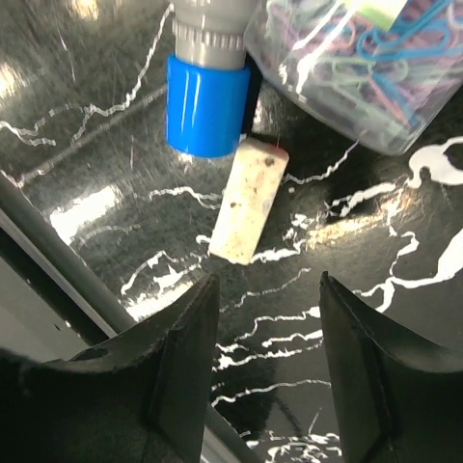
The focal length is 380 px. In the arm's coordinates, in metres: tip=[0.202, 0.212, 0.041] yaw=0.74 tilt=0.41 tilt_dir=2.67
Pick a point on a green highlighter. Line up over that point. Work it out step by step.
Green highlighter: pixel (382, 16)
Going straight down, the gripper lands at: (279, 243)
Error right in the picture ≈ 0.030 m
Error up in the picture ≈ 0.091 m
Picture right, in the arm's axes = (cos(yaw), sin(yaw)) = (cos(0.74), sin(0.74)) = (0.738, 0.674)
Picture up, in the arm's axes = (-sin(yaw), cos(yaw)) = (-0.674, 0.738)
Move = error right · picture right + error up · picture up = 0.030 · (0.738, 0.674) + 0.091 · (-0.674, 0.738) = (-0.039, 0.087) m
New position = tip + move = (0.202, 0.212) + (-0.039, 0.087) = (0.163, 0.299) m
Length of the move = √((-0.039)² + 0.087²) = 0.095 m
Lined up already (within 0.02 m)? 0.095 ≥ 0.02, so no
